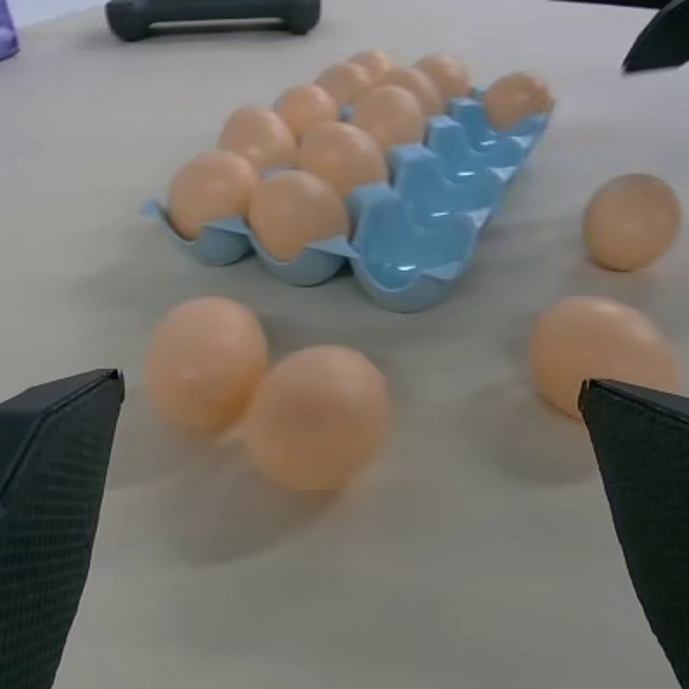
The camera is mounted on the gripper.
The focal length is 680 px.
Query: how wide the egg at (317, 419) is?
Result: 4.0 cm.
Query: Estimate how far from the lens the egg at (317, 419) is.
Result: 18.4 cm.
